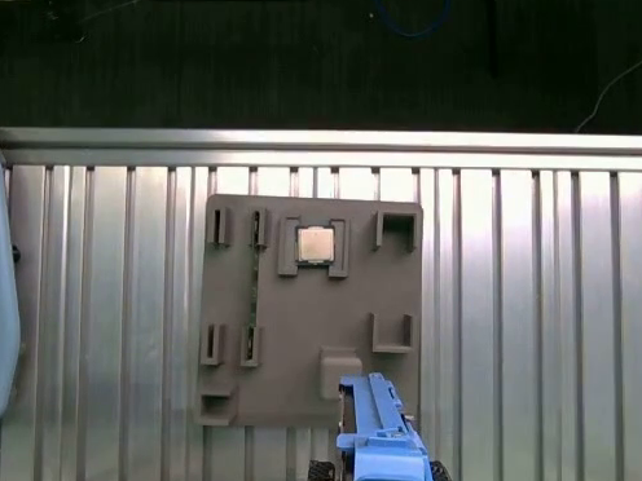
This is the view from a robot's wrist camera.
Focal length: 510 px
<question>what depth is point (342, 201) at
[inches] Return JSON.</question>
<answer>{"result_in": 19.4}</answer>
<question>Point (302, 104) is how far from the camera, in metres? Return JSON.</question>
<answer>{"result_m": 1.351}</answer>
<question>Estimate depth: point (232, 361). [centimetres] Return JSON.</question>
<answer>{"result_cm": 47.6}</answer>
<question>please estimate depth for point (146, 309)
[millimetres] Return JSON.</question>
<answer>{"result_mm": 494}</answer>
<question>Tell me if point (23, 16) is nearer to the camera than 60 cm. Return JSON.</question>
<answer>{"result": false}</answer>
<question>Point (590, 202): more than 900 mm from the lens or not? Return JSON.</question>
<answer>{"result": false}</answer>
